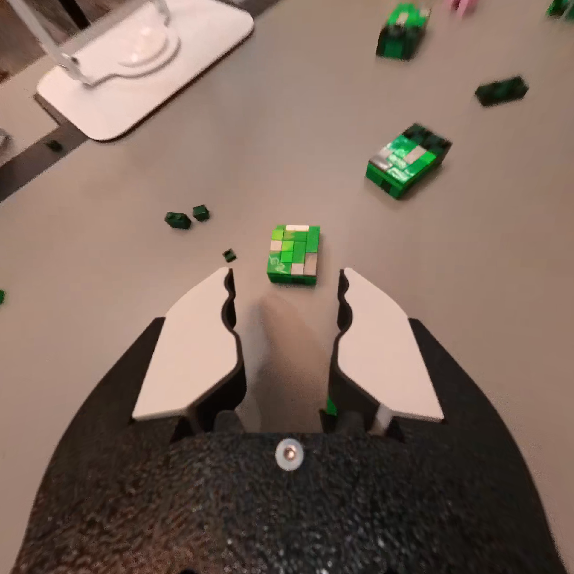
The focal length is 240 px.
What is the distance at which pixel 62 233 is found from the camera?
8.20 inches

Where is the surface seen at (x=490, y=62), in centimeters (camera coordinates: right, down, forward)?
(17.9, -19.8, 21.2)

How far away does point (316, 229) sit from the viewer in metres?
0.162

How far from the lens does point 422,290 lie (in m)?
0.156

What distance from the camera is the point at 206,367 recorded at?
7.2cm

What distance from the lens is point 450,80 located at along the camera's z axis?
8.33 inches

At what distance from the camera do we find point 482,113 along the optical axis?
0.196m

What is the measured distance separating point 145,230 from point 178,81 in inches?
6.93

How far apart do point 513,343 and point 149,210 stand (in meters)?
0.275

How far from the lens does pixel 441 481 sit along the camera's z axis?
46 mm

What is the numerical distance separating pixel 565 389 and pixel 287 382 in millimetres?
150

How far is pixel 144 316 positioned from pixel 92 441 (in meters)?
0.133

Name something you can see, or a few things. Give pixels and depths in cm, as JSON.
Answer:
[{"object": "green block", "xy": [297, 254], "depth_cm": 15.7}, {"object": "desk", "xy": [310, 124], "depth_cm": 21.5}]

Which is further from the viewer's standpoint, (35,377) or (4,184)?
(4,184)

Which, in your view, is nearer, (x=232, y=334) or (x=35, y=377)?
(x=232, y=334)

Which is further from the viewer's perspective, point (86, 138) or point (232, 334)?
point (86, 138)

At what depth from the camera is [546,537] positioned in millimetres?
43

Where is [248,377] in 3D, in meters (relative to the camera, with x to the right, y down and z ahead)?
(-0.024, 0.057, 0.152)
